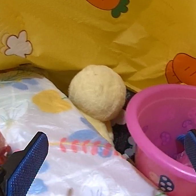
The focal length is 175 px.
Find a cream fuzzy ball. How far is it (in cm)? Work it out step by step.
Position in the image: (97, 92)
Edge pixels: (75, 75), (121, 108)
Size in the image = √((121 - 75)² + (108 - 75)²) = 57 px
True size ≈ 13.7 cm
Depth = focal length · true size / size in the image = 175 · 13.7 / 57 = 42.1 cm
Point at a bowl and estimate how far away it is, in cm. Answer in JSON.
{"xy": [176, 101], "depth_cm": 34.2}
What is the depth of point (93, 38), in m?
0.488
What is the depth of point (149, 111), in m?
0.315
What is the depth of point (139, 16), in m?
0.503
